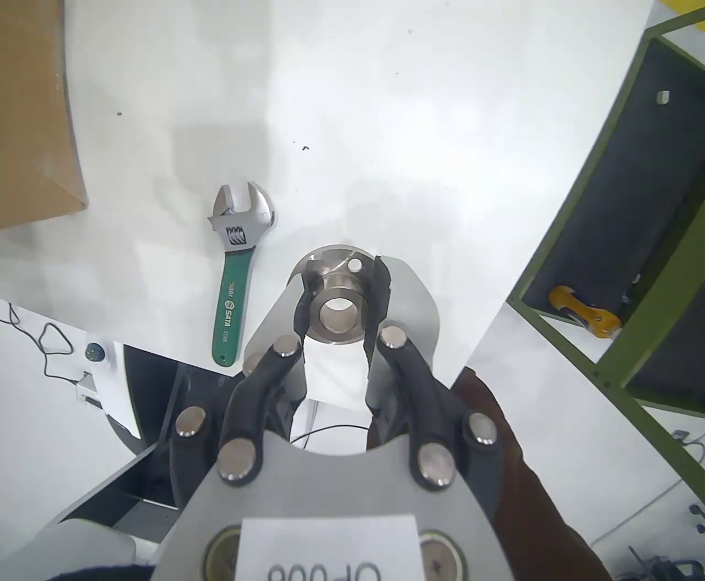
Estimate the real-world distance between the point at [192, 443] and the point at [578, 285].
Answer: 912 millimetres.
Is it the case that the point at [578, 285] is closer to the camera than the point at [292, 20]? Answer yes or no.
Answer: No.
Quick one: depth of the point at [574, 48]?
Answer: 126 millimetres.
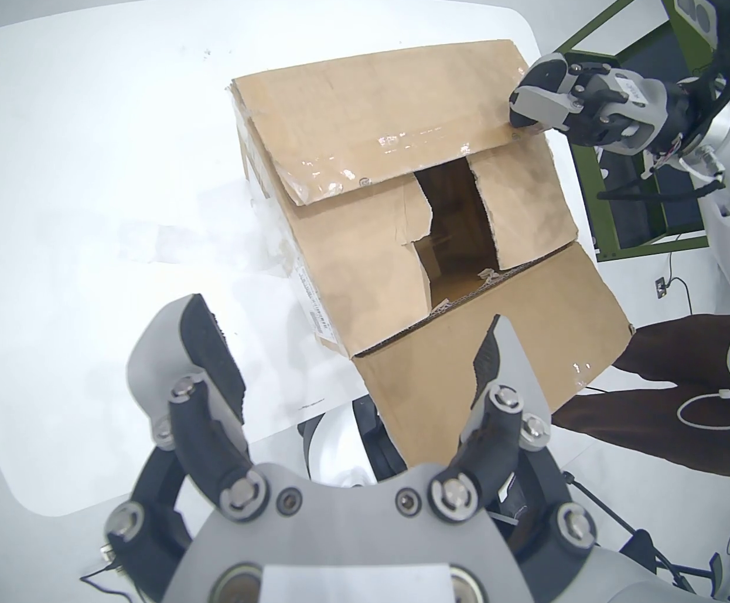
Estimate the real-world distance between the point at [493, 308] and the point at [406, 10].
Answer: 515 millimetres.
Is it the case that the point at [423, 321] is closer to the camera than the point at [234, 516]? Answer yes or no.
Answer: No.
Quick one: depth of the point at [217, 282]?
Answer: 339 millimetres.
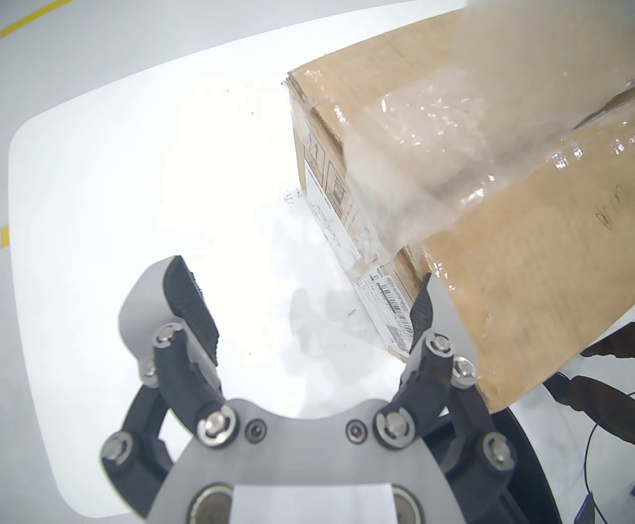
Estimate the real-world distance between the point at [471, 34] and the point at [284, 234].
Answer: 251 millimetres.
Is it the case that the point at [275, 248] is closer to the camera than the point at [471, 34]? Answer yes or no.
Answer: No.
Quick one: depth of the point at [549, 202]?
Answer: 136 millimetres.
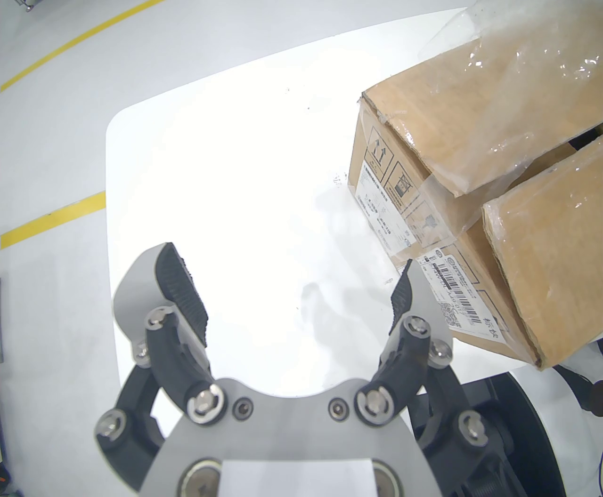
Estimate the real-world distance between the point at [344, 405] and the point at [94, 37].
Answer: 2441 millimetres.
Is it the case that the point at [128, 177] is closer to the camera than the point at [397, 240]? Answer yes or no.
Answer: No.
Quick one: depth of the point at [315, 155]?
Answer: 355 millimetres.
